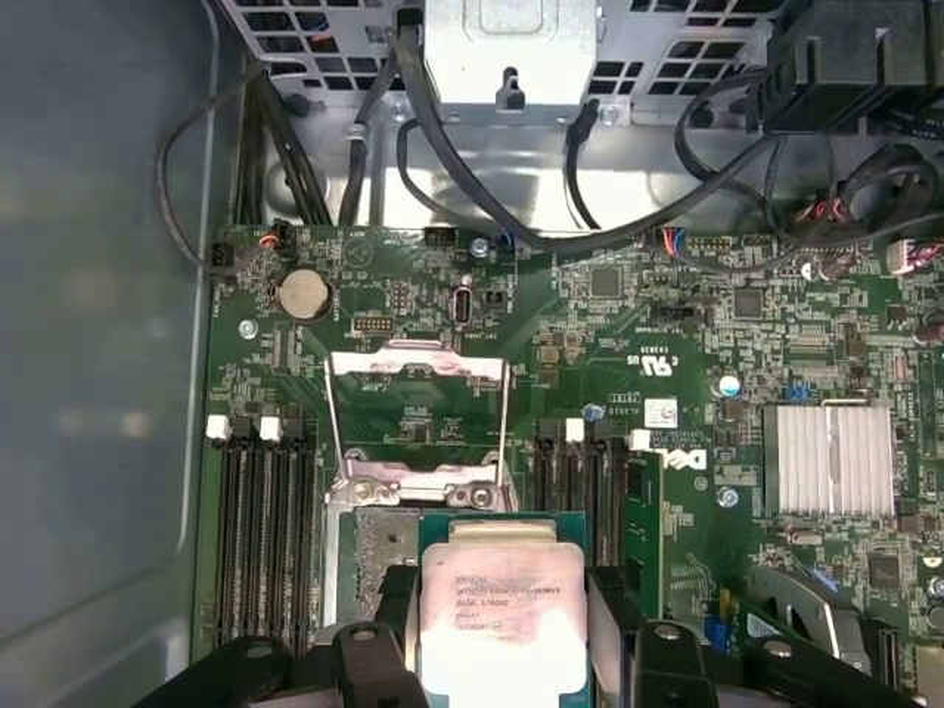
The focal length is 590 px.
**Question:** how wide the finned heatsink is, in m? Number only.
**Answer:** 0.046

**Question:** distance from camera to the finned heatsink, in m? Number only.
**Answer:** 0.220

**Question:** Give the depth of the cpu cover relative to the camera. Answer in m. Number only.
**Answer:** 0.237

